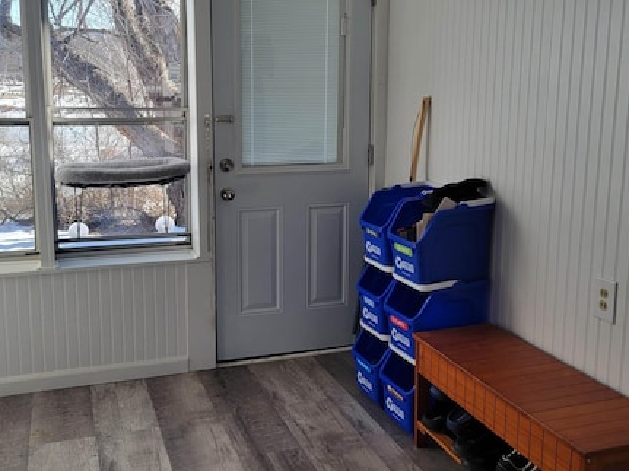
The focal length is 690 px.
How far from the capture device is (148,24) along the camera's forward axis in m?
3.24

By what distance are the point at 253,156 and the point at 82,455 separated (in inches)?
62.7

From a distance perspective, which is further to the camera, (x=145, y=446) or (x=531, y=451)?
(x=145, y=446)

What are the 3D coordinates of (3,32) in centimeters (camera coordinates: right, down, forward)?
(-139, -91, 300)

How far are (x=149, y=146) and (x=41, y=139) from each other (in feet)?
1.66

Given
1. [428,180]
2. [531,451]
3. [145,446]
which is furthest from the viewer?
[428,180]

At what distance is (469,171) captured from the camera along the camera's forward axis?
2.96m

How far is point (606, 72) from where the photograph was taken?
219cm

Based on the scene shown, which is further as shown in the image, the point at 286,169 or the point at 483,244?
the point at 286,169

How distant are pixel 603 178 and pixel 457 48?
3.30 feet

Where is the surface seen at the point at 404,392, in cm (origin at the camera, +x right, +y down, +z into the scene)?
(36, 64, 286)

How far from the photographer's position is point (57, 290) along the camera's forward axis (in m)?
3.20

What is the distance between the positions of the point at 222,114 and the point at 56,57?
0.81m

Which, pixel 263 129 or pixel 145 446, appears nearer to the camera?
pixel 145 446

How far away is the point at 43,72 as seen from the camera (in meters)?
3.04

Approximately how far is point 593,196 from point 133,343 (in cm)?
220

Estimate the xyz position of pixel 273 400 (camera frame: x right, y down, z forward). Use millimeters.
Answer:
(-190, 755, 3208)

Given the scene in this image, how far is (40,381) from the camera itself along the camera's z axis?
10.6 ft

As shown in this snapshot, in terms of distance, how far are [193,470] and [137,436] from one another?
37cm

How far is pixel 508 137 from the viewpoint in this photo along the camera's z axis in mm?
2678

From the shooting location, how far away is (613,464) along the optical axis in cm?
194

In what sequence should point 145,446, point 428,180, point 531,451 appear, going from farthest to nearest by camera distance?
point 428,180, point 145,446, point 531,451

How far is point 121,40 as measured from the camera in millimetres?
3198
